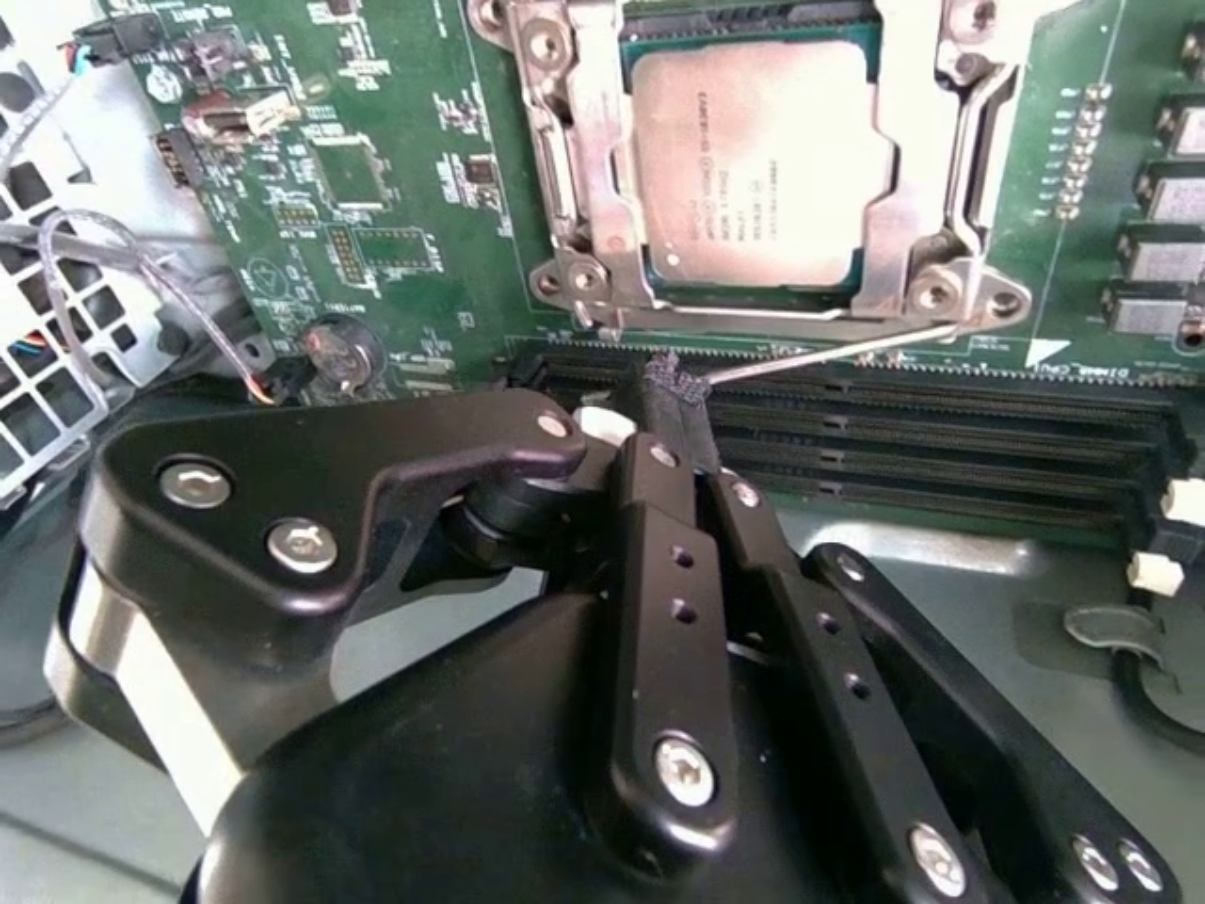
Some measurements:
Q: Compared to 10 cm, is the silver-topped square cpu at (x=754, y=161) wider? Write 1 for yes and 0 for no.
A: 0
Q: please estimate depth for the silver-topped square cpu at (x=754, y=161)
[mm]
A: 130 mm.
